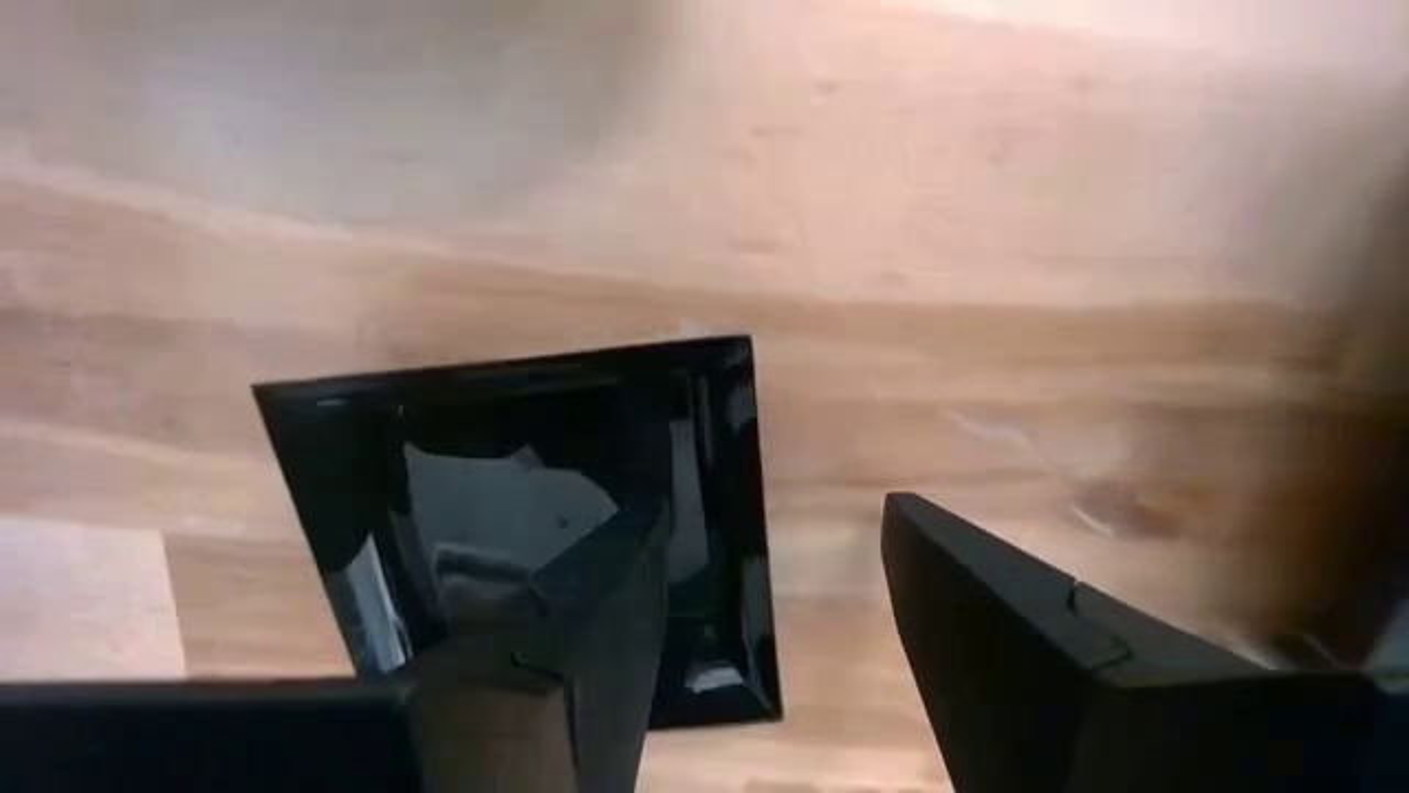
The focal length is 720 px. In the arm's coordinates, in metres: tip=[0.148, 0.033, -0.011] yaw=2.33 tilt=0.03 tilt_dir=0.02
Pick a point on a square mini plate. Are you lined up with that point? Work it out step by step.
Square mini plate: pixel (456, 465)
Where the gripper would land: (785, 496)
Offset right in the picture ~ -0.052 m
Offset up in the picture ~ 0.006 m
Picture right, in the arm's axes = (cos(yaw), sin(yaw)) = (cos(2.33), sin(2.33)) = (-0.688, 0.725)
Picture up, in the arm's axes = (-sin(yaw), cos(yaw)) = (-0.725, -0.688)
Move = offset right * picture right + offset up * picture up = -0.052 * (-0.688, 0.725) + 0.006 * (-0.725, -0.688) = (0.031, -0.042) m
Goal = tip + move = (0.148, 0.033) + (0.031, -0.042) = (0.179, -0.009) m
Length of the move = sqrt(0.031**2 + (-0.042)**2) = 0.052 m
Lined up (within 0.02 m)? 0.052 >= 0.02, so no
